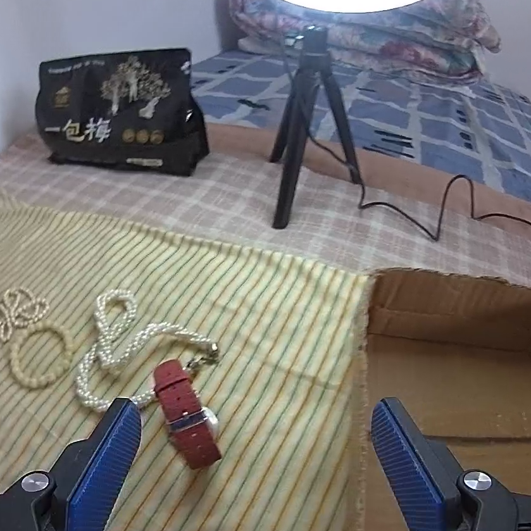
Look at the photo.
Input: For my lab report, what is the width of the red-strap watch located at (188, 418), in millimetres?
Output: around 20mm
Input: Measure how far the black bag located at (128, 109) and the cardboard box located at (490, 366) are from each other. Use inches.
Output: around 17.8in
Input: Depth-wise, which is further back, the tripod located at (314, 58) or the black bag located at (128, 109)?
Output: the black bag
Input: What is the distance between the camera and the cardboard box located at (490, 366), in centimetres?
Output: around 25.2cm
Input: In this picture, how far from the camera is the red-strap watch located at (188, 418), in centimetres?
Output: around 18.5cm
